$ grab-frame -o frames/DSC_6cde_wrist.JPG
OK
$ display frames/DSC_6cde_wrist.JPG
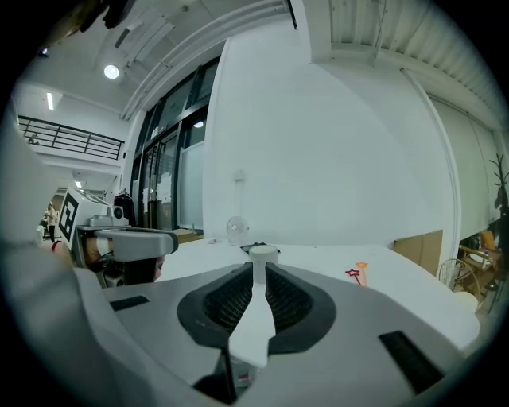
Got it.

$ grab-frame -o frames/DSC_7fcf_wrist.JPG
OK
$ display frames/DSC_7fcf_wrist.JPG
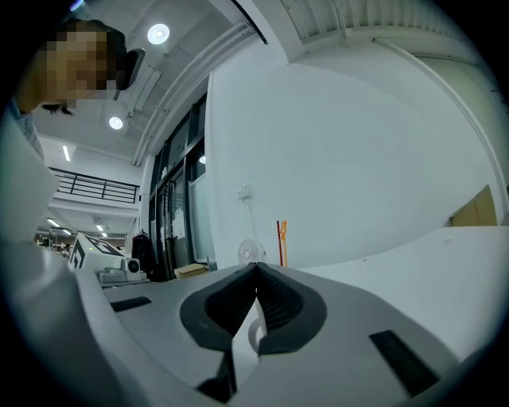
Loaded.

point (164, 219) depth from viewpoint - 207 cm
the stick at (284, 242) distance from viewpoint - 62 cm
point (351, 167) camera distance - 48 cm
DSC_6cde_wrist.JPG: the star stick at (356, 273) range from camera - 27 cm
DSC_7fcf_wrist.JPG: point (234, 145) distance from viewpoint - 92 cm
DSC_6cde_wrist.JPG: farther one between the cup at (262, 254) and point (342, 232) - point (342, 232)
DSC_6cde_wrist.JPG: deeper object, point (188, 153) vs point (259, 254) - point (188, 153)
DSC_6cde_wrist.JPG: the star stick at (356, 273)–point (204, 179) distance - 116 cm
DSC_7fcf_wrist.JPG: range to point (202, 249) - 148 cm
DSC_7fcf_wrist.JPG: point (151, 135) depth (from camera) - 301 cm
